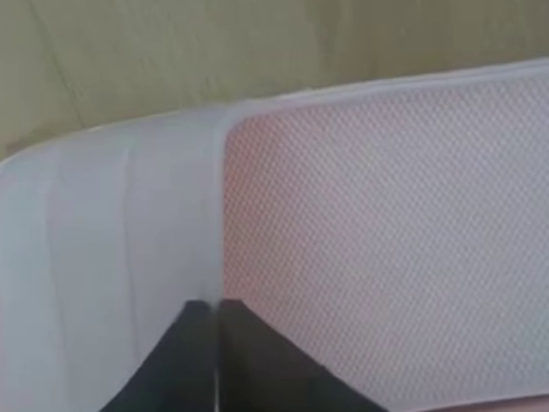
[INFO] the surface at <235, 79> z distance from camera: 31.5 centimetres
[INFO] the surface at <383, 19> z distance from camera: 30.8 centimetres
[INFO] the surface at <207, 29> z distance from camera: 31.0 centimetres
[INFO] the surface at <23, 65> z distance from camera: 31.6 centimetres
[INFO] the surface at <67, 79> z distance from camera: 31.7 centimetres
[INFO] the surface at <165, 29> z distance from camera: 31.1 centimetres
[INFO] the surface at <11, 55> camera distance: 31.5 centimetres
